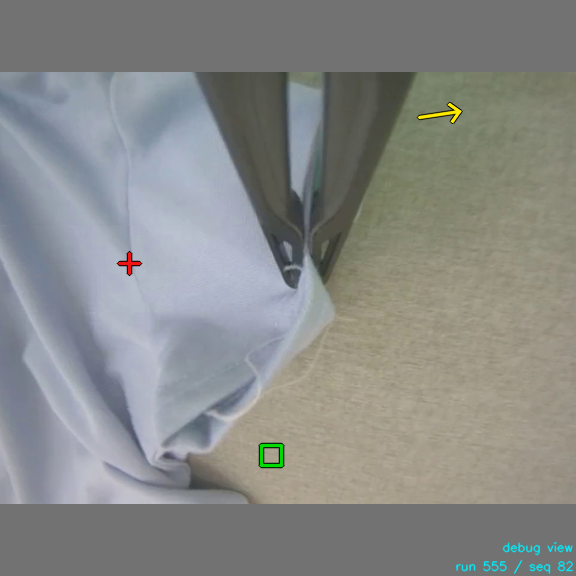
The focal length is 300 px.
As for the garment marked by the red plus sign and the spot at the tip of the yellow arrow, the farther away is the garment marked by the red plus sign.
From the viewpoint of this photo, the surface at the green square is 7.2 inches away.
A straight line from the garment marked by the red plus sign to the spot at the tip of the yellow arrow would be 6.5 inches long.
